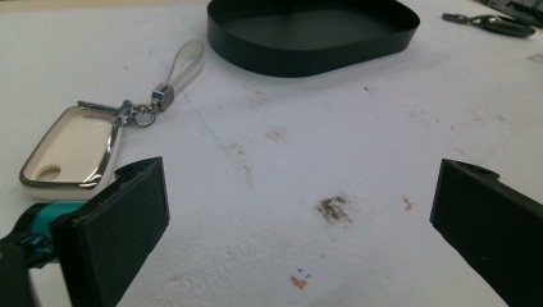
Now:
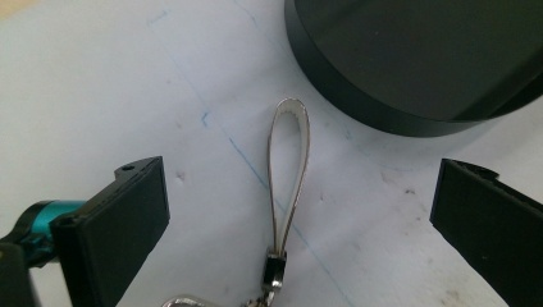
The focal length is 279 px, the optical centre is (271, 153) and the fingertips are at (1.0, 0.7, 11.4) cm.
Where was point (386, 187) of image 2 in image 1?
[245, 89]
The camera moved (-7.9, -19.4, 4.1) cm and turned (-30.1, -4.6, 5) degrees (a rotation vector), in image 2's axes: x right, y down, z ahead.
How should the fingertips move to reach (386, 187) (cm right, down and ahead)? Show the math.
Same point in image 1: (245, 89)
Lens distortion: small
Corrected for the turn = (245, 89) rotated by (30.1, 4.6, -5) degrees = (248, -103)
Disparity in y = -103 - 187 = -290 px
Pixels from centre = -103 - 153 = -256 px
Depth = (focal length · move down - pixels from centre · move ahead) / disparity = (279 · (-19.4) - (-256) · 4.1) / (-290) = (-5412.6 - (-1049.6)) / (-290) = -4363 / (-290) = 15.0 cm
Right of the camera = (x - centre x) · depth / focal length = (386 - 271) · 15.0 / 279 = 6.2 cm
Down from the camera = (y - centre y) · depth / focal length = (187 - 153) · 15.0 / 279 = 1.8 cm
Offset = (right, down, depth) - fingertips = (6.2, 1.8, 15.0) - (1.0, 0.7, 11.4) = (5.2, 1.1, 3.6) cm
Would the fingertips close on that exact spot? no
